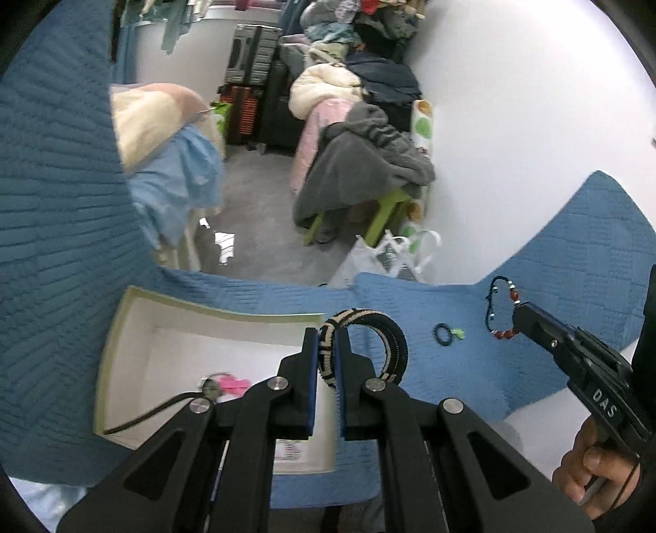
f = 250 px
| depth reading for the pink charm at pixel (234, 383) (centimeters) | 29.1 |
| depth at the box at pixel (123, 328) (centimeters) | 21.2 |
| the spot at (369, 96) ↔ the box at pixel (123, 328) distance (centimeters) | 112.2 |
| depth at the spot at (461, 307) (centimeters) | 54.0 |
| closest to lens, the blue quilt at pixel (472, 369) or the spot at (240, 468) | spot at (240, 468) |
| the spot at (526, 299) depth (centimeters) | 43.4 |
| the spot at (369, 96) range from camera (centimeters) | 87.6 |
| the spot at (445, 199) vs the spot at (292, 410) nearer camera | spot at (292, 410) |
